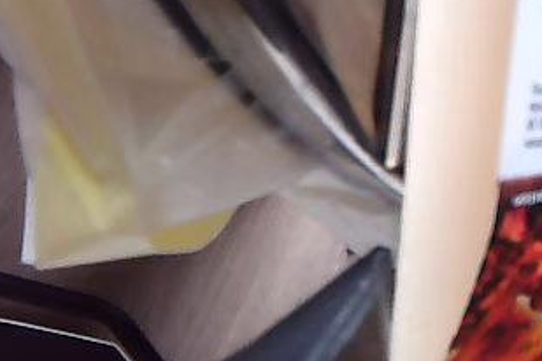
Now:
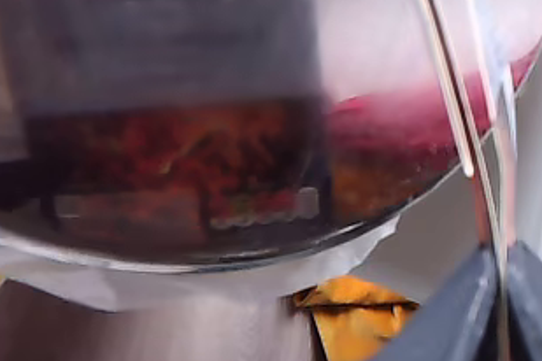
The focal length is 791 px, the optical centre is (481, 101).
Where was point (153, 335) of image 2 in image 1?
[241, 265]
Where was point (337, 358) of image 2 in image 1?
hidden
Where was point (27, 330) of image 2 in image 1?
hidden
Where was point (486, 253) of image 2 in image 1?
on the gripper
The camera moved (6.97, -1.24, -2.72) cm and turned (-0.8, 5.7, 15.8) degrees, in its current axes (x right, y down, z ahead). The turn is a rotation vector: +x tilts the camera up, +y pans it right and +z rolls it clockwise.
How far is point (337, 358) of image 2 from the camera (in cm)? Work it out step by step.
Same point in image 1: hidden, so can't triangulate
Estimated depth ≈ 107.0 cm
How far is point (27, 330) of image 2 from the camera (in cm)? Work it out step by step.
Same point in image 1: hidden, so can't triangulate
Estimated depth ≈ 77.3 cm
